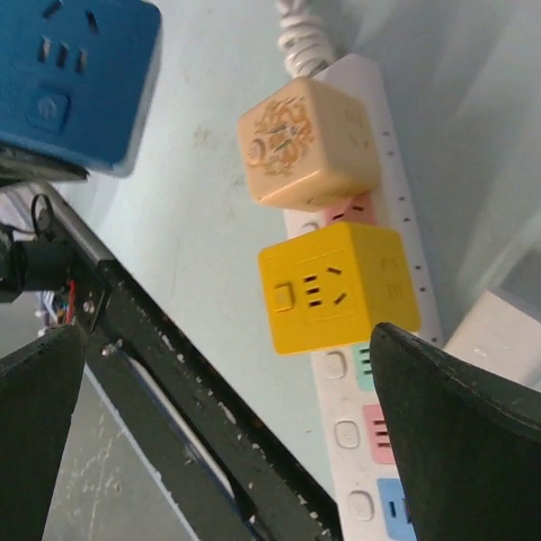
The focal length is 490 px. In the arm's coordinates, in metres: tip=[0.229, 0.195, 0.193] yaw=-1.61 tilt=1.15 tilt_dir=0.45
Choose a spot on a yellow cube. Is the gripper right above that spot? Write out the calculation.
Yellow cube: at (337, 281)
Where the gripper would land: (462, 313)
Gap right in the image ≈ -0.025 m
Gap up in the image ≈ 0.017 m
Image right, in the arm's axes = (cos(yaw), sin(yaw)) = (cos(-1.61), sin(-1.61)) = (-0.039, -0.999)
Image up, in the arm's axes = (-sin(yaw), cos(yaw)) = (0.999, -0.039)
Move = gap right × image right + gap up × image up = -0.025 × (-0.039, -0.999) + 0.017 × (0.999, -0.039) = (0.018, 0.024) m
Target = tip + move = (0.229, 0.195) + (0.018, 0.024) = (0.247, 0.219) m
Distance to move = √(0.018² + 0.024²) = 0.030 m
Lined up (within 0.02 m)? 0.030 ≥ 0.02, so no
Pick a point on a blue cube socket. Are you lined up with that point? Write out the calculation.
Blue cube socket: at (65, 53)
Where the gripper would land: (462, 313)
Gap right in the image ≈ -0.048 m
Gap up in the image ≈ 0.094 m
Image right, in the arm's axes = (cos(yaw), sin(yaw)) = (cos(-1.61), sin(-1.61)) = (-0.039, -0.999)
Image up, in the arm's axes = (-sin(yaw), cos(yaw)) = (0.999, -0.039)
Move = gap right × image right + gap up × image up = -0.048 × (-0.039, -0.999) + 0.094 × (0.999, -0.039) = (0.096, 0.044) m
Target = tip + move = (0.229, 0.195) + (0.096, 0.044) = (0.325, 0.239) m
Distance to move = √(0.096² + 0.044²) = 0.106 m
Lined up (within 0.02 m)? 0.106 ≥ 0.02, so no
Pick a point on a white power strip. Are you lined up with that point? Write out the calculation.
White power strip: at (373, 513)
Where the gripper would land: (462, 313)
Gap right in the image ≈ -0.043 m
Gap up in the image ≈ -0.118 m
Image right, in the arm's axes = (cos(yaw), sin(yaw)) = (cos(-1.61), sin(-1.61)) = (-0.039, -0.999)
Image up, in the arm's axes = (-sin(yaw), cos(yaw)) = (0.999, -0.039)
Move = gap right × image right + gap up × image up = -0.043 × (-0.039, -0.999) + (-0.118) × (0.999, -0.039) = (-0.116, 0.048) m
Target = tip + move = (0.229, 0.195) + (-0.116, 0.048) = (0.113, 0.243) m
Distance to move = √((-0.116)² + 0.048²) = 0.126 m
Lined up (within 0.02 m)? 0.126 ≥ 0.02, so no
